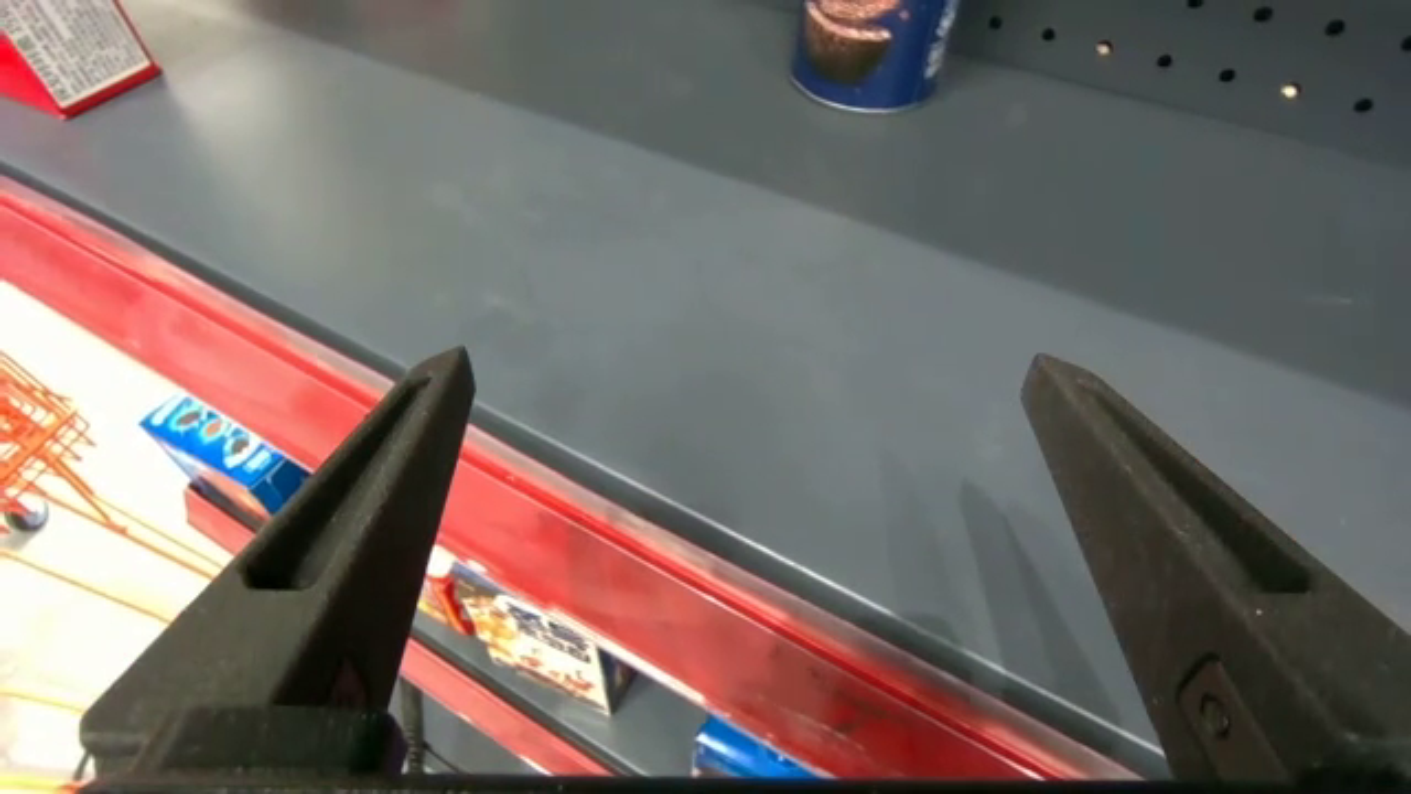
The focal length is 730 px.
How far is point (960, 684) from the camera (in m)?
0.17
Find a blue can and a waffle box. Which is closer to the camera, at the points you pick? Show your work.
Blue can: at (869, 54), depth ≈ 30.6 cm
Waffle box: at (536, 642), depth ≈ 49.2 cm
Compare the depths: 30.6 < 49.2
Closer to the camera: blue can
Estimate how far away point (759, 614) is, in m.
0.19
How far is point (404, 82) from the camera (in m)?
0.32
